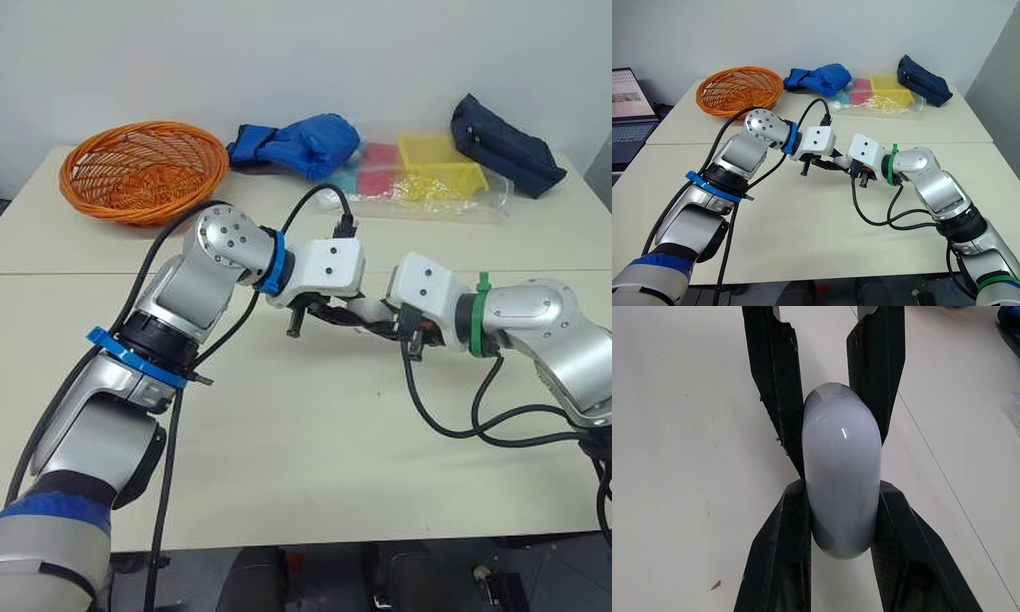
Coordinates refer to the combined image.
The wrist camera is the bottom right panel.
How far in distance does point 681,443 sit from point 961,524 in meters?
0.259

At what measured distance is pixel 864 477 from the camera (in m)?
0.065

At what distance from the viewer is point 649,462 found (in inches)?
6.93

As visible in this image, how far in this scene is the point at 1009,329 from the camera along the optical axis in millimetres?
423

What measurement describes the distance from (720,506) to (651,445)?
0.225 feet

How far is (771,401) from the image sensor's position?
0.078 metres

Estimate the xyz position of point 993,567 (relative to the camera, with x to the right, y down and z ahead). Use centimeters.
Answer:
(16.4, 9.9, 22.8)

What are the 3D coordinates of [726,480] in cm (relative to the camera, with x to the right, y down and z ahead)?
(-6.8, 1.5, 18.7)

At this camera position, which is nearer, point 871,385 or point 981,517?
point 871,385

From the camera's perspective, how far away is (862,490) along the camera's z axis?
0.218 feet

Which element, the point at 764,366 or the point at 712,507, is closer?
the point at 764,366

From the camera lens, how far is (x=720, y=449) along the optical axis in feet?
0.640

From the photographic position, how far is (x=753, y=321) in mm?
74

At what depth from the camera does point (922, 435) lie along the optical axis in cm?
27.4

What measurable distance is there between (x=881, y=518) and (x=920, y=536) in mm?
13

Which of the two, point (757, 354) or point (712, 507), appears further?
point (712, 507)

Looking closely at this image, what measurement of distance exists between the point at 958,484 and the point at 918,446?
0.188 feet
